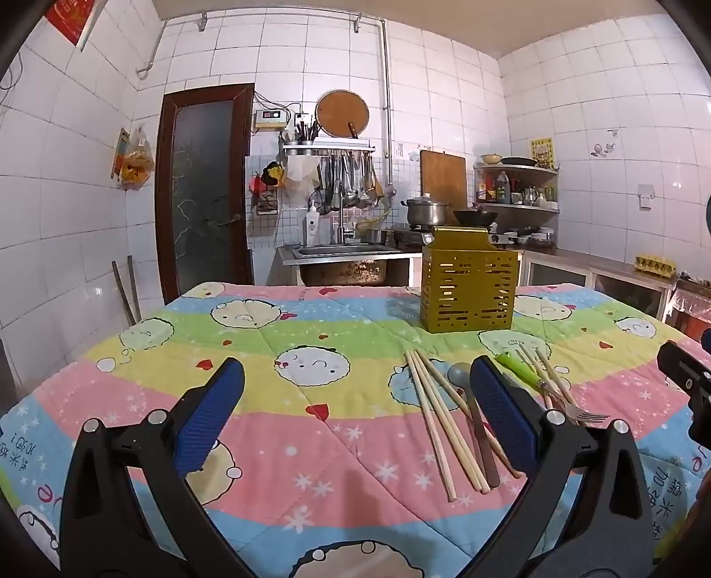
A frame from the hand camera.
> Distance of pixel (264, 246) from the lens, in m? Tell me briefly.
Pixel (264, 246) sits 1.675 meters from the camera.
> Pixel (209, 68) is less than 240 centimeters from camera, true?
yes
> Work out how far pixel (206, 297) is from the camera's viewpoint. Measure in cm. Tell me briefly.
The distance from the camera to pixel (206, 297) is 55.4 centimeters.
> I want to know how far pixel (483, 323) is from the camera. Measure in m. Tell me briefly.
Pixel (483, 323) has a depth from the camera of 0.414 meters.
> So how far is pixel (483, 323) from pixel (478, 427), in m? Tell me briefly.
distance from pixel (483, 323) to pixel (478, 427) is roughly 0.240 meters
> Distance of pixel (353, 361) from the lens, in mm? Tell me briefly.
The depth of pixel (353, 361) is 339 millimeters.
